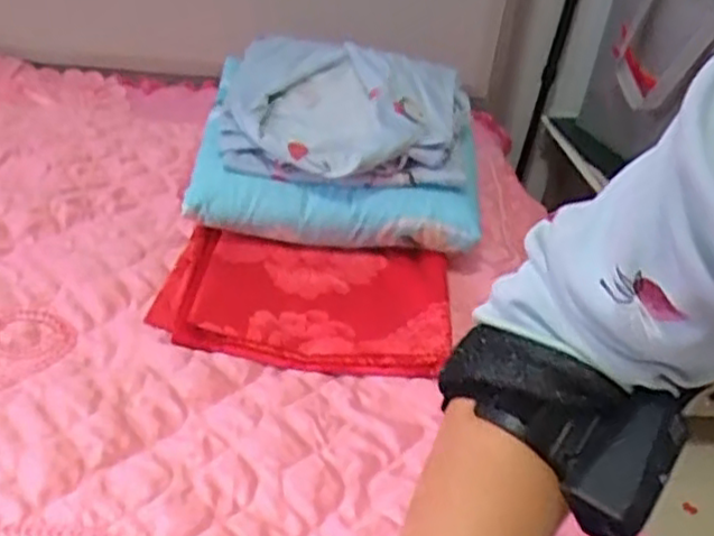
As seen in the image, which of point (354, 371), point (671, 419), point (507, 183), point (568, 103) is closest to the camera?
point (671, 419)

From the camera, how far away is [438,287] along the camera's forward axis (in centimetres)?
91.9

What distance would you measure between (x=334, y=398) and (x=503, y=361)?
0.445 m

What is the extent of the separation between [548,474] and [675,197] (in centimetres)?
14.0

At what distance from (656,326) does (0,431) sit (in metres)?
0.605

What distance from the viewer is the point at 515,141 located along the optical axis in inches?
56.87

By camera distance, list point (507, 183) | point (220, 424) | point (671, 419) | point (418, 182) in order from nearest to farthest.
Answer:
point (671, 419) → point (220, 424) → point (418, 182) → point (507, 183)

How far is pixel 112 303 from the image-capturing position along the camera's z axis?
0.876 meters

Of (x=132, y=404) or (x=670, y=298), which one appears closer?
(x=670, y=298)

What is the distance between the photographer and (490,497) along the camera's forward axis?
13.74 inches

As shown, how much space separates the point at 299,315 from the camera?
33.90 inches

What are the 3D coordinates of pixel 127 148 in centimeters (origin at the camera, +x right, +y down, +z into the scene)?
(-33.1, -17.2, 112.8)

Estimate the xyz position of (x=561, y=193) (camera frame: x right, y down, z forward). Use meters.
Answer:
(0.357, -0.130, 1.387)

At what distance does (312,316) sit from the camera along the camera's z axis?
2.808ft

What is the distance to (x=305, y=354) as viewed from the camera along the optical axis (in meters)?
0.821

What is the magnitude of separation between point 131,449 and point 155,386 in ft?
0.244

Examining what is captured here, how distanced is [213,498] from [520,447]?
398 millimetres

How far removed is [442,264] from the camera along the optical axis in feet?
3.099

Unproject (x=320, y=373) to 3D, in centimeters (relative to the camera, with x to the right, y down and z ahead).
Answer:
(-3.8, 10.9, 81.3)

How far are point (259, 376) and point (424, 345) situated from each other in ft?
0.567

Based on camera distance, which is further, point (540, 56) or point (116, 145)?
point (540, 56)

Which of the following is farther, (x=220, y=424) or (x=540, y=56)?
(x=540, y=56)

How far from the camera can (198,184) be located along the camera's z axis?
89.3 cm
